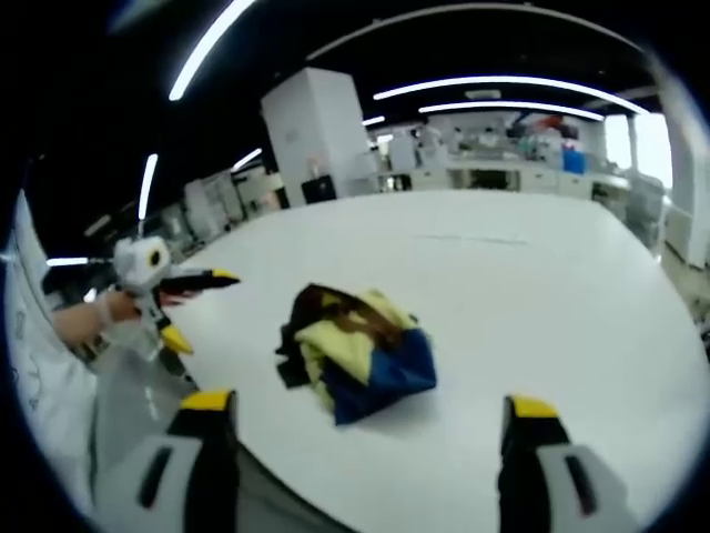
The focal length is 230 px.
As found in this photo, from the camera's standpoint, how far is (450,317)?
0.310 m

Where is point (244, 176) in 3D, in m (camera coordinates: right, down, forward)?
(-3.022, -2.754, 4.807)

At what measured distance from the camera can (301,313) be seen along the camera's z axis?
0.940ft

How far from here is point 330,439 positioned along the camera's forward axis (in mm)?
199

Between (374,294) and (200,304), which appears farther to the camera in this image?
(200,304)

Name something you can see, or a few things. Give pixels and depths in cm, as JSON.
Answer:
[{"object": "table", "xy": [533, 289], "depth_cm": 30.5}, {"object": "strip", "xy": [466, 238], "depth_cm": 51.5}]

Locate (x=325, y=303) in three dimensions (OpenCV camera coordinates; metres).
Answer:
(-0.050, 0.023, 0.292)

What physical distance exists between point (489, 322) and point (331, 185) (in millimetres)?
2717

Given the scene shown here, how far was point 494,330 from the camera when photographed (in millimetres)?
263

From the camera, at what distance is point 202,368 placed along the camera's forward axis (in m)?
0.332

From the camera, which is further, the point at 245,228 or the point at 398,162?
the point at 398,162

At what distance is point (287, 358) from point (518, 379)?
28.3 cm

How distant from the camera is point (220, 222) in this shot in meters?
4.961

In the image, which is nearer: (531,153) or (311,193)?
(311,193)

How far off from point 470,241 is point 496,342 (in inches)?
12.39

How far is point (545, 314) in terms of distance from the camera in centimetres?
25.2

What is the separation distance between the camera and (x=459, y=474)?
0.136m

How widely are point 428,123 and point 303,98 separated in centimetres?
376.3
